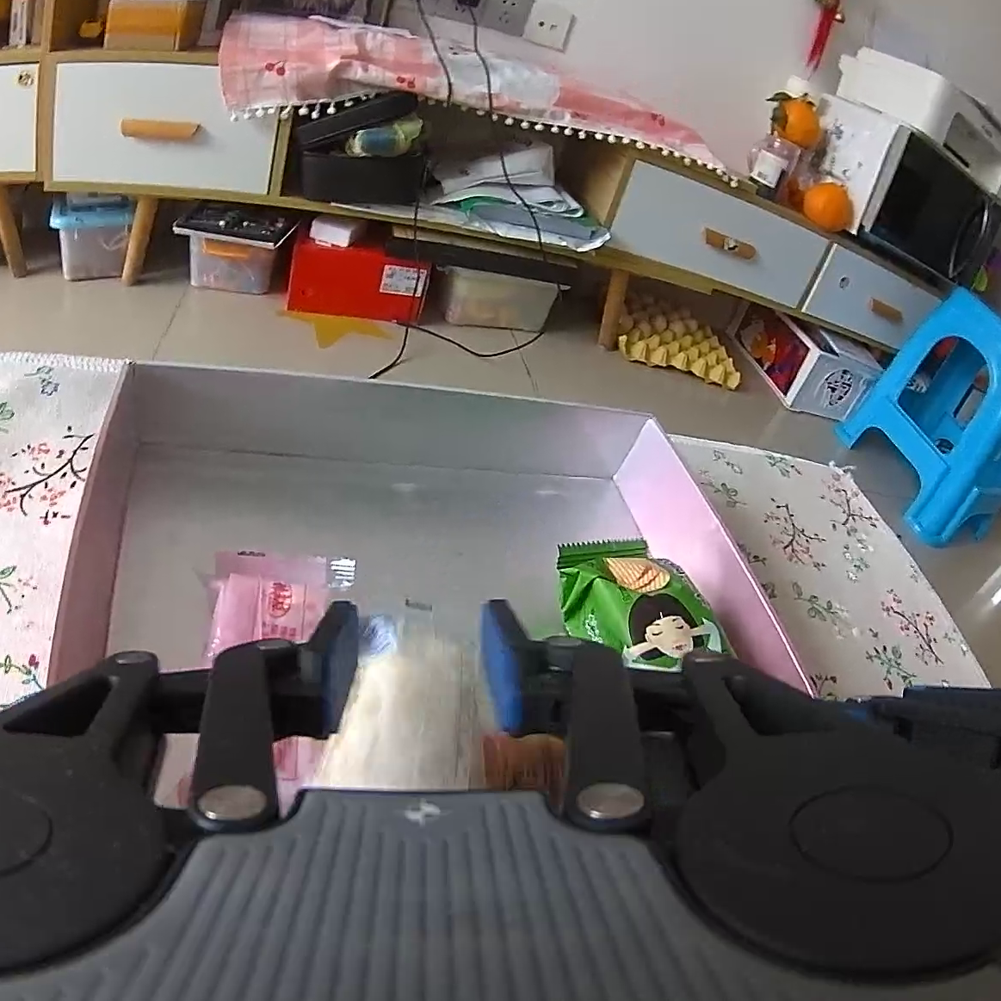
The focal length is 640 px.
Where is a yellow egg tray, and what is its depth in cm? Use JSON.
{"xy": [679, 343], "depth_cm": 123.0}
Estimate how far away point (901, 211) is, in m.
0.934
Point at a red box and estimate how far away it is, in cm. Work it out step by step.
Position in the image: (356, 279)
Endpoints: (289, 273), (427, 292)
Apparent size = √((427 - 289)² + (292 - 273)²) = 139 px
Physical size ≈ 23.1 cm
Distance from the camera = focal length × physical size / apparent size = 640 × 23.1 / 139 = 106.4 cm
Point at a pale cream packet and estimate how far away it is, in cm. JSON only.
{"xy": [404, 722], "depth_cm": 16.5}
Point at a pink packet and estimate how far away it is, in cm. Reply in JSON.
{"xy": [262, 610], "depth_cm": 19.3}
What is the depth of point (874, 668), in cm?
27.4
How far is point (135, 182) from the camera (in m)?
0.860
